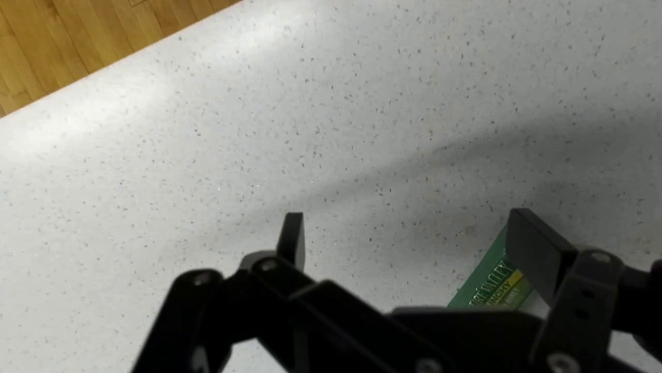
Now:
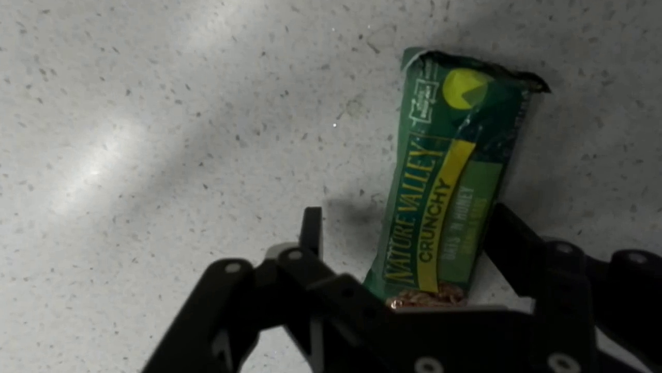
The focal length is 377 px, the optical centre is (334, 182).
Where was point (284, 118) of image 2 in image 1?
[432, 222]
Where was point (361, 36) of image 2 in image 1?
[487, 201]
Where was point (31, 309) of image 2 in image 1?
hidden
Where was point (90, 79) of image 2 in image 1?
[339, 166]
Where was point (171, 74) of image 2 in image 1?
[385, 181]
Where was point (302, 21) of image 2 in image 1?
[463, 184]
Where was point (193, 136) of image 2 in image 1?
[379, 213]
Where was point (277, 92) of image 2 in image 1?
[435, 209]
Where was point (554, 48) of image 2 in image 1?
[569, 239]
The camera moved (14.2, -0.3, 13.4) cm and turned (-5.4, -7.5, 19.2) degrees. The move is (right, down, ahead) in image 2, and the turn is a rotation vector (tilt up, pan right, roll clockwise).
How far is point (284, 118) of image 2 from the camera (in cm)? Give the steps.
Same point in image 1: (432, 222)
Lens distortion: small
Corrected for the turn = (432, 222) rotated by (5.4, 7.5, -19.2) degrees = (488, 144)
Shift in x = 488 − 284 = 204 px
Pixels from centre = 488 − 334 = 154 px
Depth = (focal length × move right − pixels from centre × move ahead) / shift = (377 × 14.2 − 154 × 13.4) / 204 = (5353.4 − 2063.6) / 204 = 3289.8 / 204 = 16.1 cm
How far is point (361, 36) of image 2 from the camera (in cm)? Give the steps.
Same point in image 1: (487, 201)
Lens distortion: small
Corrected for the turn = (487, 201) rotated by (5.4, 7.5, -19.2) degrees = (540, 102)
Shift in x = 540 − 361 = 179 px
Pixels from centre = 540 − 334 = 206 px
Depth = (focal length × move right − pixels from centre × move ahead) / shift = (377 × 14.2 − 206 × 13.4) / 179 = (5353.4 − 2760.4) / 179 = 2593 / 179 = 14.5 cm
